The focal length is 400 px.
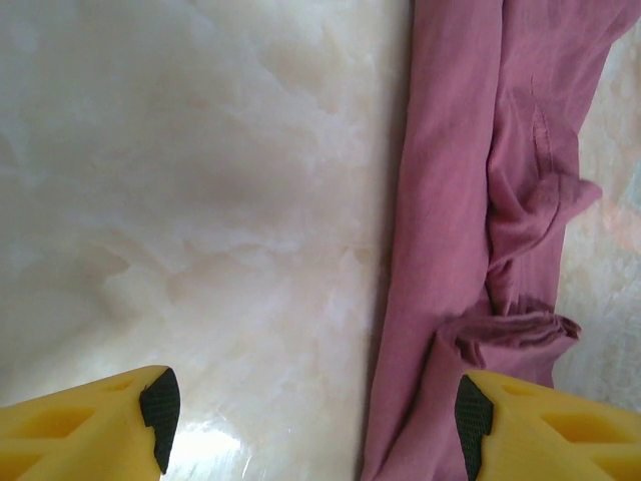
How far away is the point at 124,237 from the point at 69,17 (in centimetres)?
5.6

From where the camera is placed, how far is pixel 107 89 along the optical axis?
102 millimetres

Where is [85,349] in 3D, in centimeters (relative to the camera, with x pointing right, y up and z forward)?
(-6.1, -2.8, 10.4)

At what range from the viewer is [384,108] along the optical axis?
16.3 centimetres

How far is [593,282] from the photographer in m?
0.330

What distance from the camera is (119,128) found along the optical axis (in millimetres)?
105

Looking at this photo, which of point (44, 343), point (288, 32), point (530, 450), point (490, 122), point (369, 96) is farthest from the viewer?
point (490, 122)

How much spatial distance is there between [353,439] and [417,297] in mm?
68

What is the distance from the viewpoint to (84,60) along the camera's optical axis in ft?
0.323

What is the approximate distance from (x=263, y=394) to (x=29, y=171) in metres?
0.098

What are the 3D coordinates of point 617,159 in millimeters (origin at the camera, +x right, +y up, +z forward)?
(264, 73, 339)

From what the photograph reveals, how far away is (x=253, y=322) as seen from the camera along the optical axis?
5.31 inches

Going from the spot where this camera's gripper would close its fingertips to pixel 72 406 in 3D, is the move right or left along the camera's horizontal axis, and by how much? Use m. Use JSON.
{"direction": "left", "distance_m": 0.045}

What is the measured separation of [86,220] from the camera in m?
0.102

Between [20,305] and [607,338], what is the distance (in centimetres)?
44.6

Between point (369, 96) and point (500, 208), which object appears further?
point (500, 208)

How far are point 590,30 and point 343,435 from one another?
0.276 meters

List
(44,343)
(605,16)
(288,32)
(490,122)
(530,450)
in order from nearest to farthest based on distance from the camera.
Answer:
(530,450) → (44,343) → (288,32) → (490,122) → (605,16)

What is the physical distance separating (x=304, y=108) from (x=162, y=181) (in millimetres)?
57

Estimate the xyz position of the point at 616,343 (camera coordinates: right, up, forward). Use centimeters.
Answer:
(29.8, -9.8, 38.4)

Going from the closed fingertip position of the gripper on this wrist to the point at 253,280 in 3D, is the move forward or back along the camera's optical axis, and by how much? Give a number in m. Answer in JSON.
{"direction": "forward", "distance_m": 0.040}

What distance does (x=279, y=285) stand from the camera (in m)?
0.140

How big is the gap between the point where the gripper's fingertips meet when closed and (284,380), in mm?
55

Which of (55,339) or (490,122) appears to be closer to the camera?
(55,339)

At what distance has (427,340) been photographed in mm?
176

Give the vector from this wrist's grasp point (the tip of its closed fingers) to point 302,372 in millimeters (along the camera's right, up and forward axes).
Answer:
(-5, -14, 56)

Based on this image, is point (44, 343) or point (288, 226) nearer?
point (44, 343)
